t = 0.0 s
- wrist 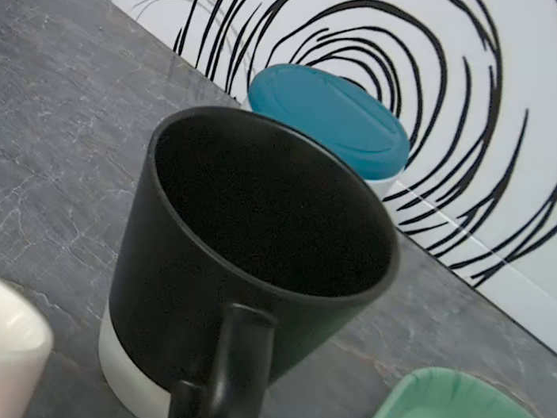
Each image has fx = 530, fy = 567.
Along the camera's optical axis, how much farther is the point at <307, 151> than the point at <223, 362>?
7.3 cm

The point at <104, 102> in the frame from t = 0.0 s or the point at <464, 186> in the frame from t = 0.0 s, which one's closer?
the point at <104, 102> in the frame from t = 0.0 s

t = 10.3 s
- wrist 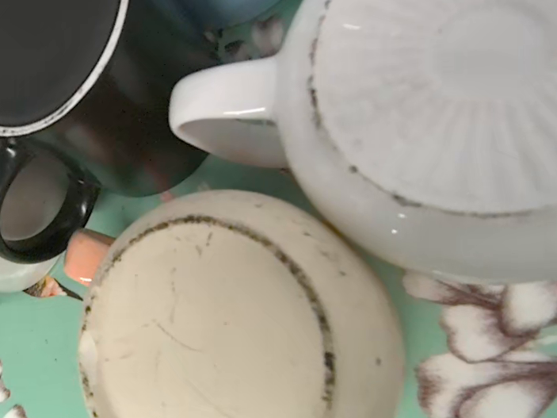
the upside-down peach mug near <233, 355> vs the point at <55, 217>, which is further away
the point at <55, 217>

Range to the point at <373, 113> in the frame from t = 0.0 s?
32.4 cm

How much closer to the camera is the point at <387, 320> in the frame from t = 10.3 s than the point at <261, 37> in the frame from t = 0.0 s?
33.7 cm

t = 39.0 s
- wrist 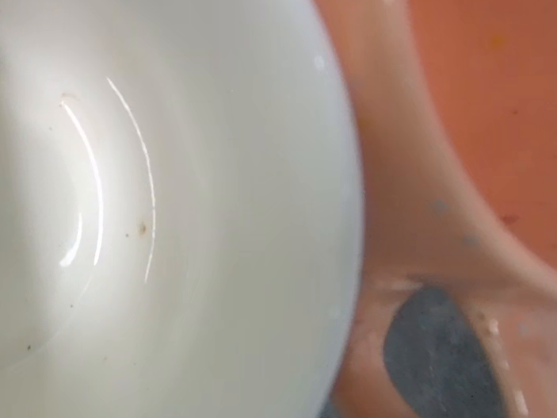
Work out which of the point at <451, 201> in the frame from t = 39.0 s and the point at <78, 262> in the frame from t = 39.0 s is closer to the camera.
the point at <451, 201> in the frame from t = 39.0 s

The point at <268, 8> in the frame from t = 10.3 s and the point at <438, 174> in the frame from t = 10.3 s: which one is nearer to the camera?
the point at <438, 174> in the frame from t = 10.3 s

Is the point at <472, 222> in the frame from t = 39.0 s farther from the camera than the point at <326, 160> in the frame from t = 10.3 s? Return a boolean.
false

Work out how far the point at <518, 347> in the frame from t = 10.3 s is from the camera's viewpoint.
21.4 cm

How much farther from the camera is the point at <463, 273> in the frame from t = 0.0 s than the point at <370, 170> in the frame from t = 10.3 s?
31.2 cm

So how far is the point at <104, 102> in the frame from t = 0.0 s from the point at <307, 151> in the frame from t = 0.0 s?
20.3 cm

